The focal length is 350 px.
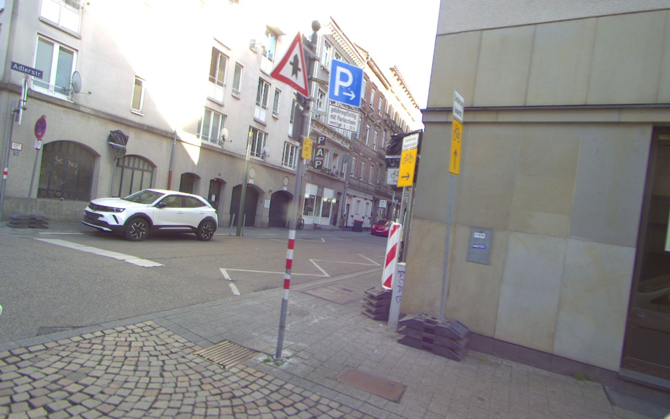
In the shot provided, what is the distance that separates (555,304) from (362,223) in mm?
29327

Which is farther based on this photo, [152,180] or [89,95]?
[152,180]

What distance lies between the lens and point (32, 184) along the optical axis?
9.69 metres

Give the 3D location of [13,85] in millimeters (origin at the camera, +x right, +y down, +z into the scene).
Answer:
(-8850, -3272, 9809)

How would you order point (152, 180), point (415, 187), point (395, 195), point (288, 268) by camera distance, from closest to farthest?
point (415, 187), point (288, 268), point (152, 180), point (395, 195)

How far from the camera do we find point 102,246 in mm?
8528

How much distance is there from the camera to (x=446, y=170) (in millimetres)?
4733

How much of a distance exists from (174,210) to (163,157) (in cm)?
416

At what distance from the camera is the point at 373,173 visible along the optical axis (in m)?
36.9

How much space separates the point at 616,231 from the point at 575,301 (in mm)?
845

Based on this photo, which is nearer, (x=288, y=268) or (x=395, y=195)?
(x=288, y=268)

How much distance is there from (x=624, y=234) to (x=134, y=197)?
12091 millimetres

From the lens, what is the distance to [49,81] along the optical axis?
10684mm

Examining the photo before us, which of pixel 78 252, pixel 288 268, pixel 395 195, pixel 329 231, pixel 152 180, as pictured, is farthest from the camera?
pixel 395 195

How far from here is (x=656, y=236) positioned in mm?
3789

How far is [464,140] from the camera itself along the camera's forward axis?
4615 mm

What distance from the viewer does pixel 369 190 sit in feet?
116

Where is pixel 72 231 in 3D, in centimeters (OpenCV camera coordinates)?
(-749, 62, 1010)

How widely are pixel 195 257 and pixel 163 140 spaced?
25.7 ft

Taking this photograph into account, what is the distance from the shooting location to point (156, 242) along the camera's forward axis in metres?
10.4

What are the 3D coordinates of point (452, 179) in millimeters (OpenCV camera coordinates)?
(1416, -343, 4274)

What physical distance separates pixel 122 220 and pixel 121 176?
405 cm

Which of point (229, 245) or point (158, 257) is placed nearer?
point (158, 257)
